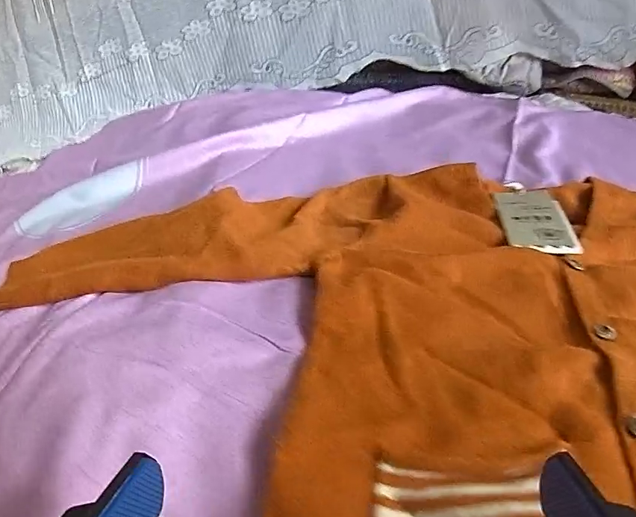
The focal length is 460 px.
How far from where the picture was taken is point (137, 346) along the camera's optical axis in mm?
254

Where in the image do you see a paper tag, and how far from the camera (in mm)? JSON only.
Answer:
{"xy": [538, 221], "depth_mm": 311}

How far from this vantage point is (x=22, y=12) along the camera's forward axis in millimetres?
687

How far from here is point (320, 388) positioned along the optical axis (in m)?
0.211

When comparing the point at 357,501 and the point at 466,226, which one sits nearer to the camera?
the point at 357,501

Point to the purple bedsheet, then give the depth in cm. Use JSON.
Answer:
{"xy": [55, 326], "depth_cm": 29.1}

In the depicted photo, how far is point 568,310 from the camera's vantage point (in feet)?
0.763

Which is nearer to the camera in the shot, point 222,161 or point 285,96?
point 222,161

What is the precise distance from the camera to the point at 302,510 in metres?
0.158

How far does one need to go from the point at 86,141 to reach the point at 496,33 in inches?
28.92

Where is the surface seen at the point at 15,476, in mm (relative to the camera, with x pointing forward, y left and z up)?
(180, 160, -104)

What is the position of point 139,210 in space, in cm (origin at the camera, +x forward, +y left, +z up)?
(44.3, 18.2, 5.3)

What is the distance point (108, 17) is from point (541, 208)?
78.6cm

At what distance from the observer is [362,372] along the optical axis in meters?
0.221

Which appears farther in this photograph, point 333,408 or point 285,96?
point 285,96

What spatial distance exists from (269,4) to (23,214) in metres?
0.487

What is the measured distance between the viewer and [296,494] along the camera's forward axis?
0.538 ft

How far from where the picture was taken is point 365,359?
0.227 m

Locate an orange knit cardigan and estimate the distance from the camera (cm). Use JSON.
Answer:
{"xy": [467, 349], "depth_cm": 22.1}

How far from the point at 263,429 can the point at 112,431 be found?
77 mm
